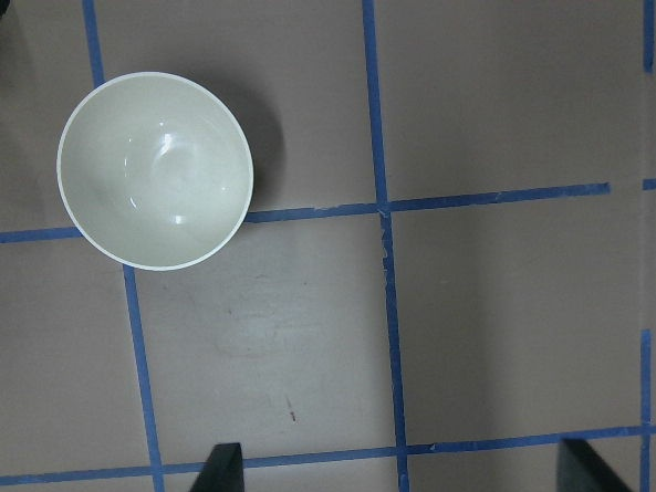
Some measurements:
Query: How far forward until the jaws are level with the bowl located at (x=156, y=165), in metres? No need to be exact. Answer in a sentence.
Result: The forward offset of the bowl located at (x=156, y=165) from the gripper's fingertips along the gripper's axis is 0.31 m.
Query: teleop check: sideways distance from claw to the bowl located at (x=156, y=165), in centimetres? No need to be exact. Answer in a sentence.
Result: The side-to-side move that centers the gripper on the bowl located at (x=156, y=165) is 19 cm to the left.
